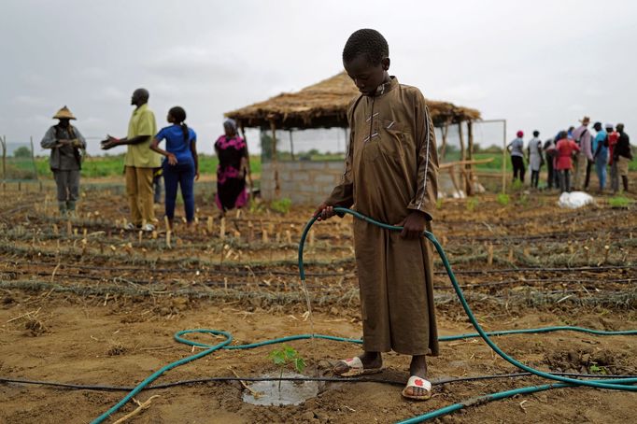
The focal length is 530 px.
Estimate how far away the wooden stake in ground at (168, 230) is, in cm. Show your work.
Edges: (168, 218), (169, 247)
Real size ≈ 32.3 cm
Size in pixels = sqrt((169 - 168)^2 + (247 - 218)^2) = 29 px
Distance = focal length * real size / size in pixels = 530 * 32.3 / 29 = 590.3 cm
